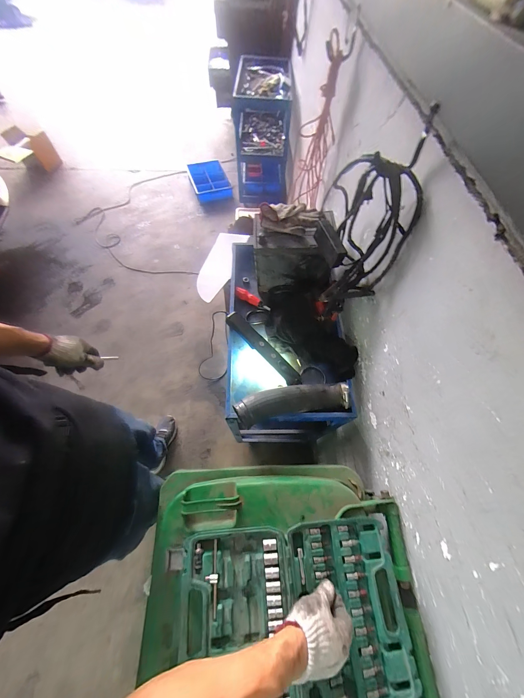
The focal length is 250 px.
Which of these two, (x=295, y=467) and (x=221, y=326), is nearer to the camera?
(x=295, y=467)

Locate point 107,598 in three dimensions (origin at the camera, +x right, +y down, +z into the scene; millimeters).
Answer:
(-641, 1032, 1051)

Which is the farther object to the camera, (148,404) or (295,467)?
(148,404)

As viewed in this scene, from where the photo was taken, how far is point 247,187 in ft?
7.456

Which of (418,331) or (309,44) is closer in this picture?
(418,331)

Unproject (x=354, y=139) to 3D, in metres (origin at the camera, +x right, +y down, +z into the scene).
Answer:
(0.289, -0.652, 0.791)

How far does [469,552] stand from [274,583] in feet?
1.060

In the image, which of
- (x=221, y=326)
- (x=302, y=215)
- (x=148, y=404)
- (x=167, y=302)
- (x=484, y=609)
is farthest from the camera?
(x=167, y=302)

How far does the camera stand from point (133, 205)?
7.361 feet

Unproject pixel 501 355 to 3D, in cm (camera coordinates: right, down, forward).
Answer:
(32.1, 0.8, 34.0)

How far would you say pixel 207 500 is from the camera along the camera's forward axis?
55.0cm

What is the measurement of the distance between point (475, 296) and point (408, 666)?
61.2 centimetres

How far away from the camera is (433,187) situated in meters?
0.468

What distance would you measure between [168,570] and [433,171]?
2.986ft

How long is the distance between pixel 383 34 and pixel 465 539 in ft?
4.215

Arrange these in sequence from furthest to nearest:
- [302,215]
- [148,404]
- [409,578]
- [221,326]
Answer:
[221,326] → [148,404] → [302,215] → [409,578]

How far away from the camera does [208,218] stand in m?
2.211

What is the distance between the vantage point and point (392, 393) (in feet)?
1.934

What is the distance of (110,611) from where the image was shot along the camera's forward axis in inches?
40.36

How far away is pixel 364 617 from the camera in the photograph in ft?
1.471

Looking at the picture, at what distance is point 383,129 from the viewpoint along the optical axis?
65.0 cm

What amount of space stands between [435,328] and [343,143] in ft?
2.735

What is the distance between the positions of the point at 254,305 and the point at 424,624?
0.863 metres
